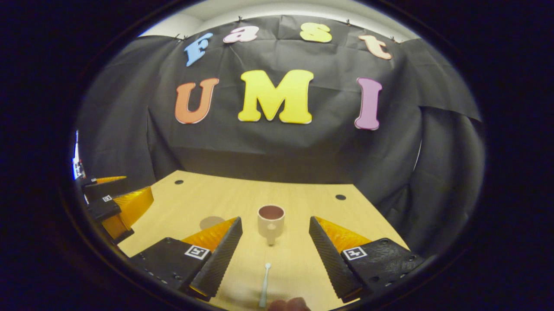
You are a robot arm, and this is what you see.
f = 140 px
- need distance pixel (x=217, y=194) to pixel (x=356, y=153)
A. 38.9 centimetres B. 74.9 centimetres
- B
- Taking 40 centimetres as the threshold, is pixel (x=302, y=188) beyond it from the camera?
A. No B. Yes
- B
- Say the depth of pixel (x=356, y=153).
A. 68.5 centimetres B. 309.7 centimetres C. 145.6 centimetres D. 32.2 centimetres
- A
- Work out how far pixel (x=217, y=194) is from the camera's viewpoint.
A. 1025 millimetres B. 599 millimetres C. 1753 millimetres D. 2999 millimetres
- B
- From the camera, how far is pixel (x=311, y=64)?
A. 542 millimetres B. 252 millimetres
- A
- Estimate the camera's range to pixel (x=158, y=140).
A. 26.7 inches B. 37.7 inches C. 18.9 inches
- A
